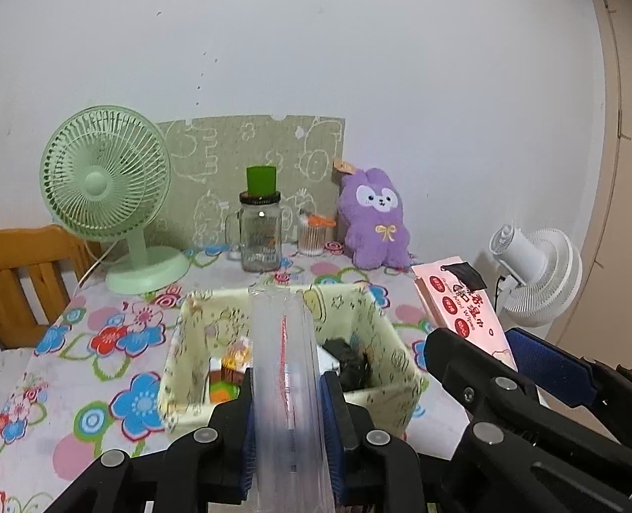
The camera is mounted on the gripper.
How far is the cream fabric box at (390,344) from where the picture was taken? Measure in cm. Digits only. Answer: 25.4
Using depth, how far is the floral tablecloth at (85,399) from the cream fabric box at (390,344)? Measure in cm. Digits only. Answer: 33.8
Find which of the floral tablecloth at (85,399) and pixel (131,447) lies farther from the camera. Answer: floral tablecloth at (85,399)
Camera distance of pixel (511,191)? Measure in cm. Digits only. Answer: 76.5
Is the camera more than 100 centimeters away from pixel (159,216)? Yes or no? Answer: no
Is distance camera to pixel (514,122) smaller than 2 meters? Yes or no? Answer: yes
